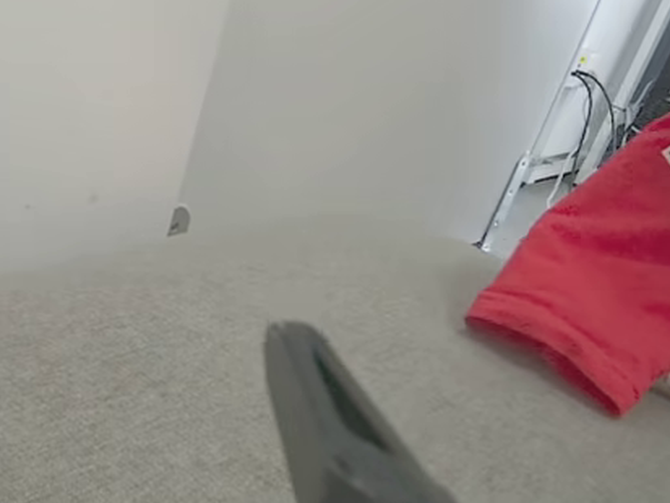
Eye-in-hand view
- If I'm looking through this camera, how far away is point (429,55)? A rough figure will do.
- Somewhere near 44 in.
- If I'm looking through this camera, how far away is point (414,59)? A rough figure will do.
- Somewhere near 43 in.
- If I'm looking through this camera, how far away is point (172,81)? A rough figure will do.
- Somewhere near 25 in.
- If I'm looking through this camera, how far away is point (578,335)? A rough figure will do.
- Somewhere near 17 in.
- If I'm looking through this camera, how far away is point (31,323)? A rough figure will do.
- Somewhere near 12 in.
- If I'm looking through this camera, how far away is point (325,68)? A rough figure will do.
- Somewhere near 36 in.
